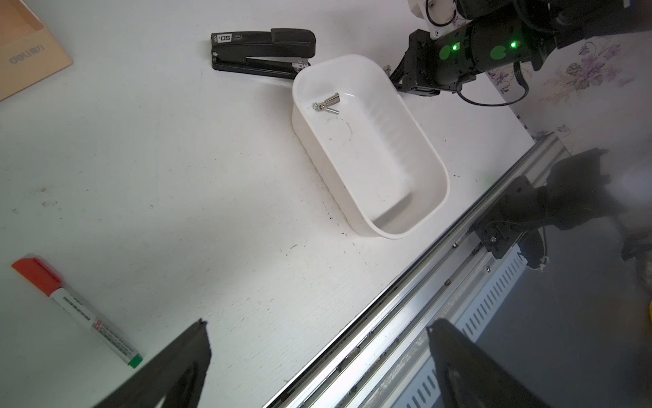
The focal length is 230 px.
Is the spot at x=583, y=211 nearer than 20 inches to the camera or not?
Yes
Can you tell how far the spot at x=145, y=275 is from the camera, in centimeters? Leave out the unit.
24.4
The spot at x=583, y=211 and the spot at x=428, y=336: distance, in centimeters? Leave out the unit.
25.8
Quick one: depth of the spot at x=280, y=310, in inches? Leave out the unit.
10.8
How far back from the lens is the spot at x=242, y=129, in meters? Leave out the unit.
0.320
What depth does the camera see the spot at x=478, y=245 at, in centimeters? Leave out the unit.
39.9
